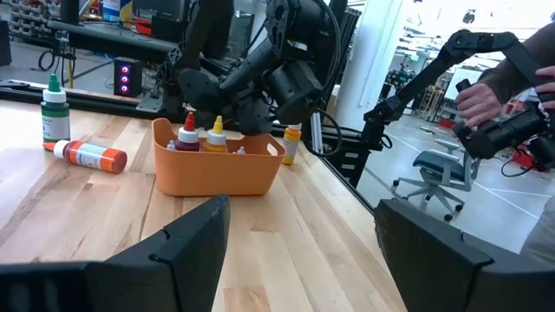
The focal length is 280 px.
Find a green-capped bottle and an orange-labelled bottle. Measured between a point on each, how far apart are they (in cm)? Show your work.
Green-capped bottle: at (55, 109), depth ≈ 44.3 cm
Orange-labelled bottle: at (102, 159), depth ≈ 42.5 cm
Difference in the image plane ≈ 11.9 cm
Depth difference = 44.3 - 42.5 = 1.8 cm
Straight-line distance = √(difference in the image plane² + depth difference²) = √(11.9² + 1.8²) = 12.0 cm
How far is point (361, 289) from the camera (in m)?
0.342
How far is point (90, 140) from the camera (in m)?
0.522
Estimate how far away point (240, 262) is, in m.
0.337
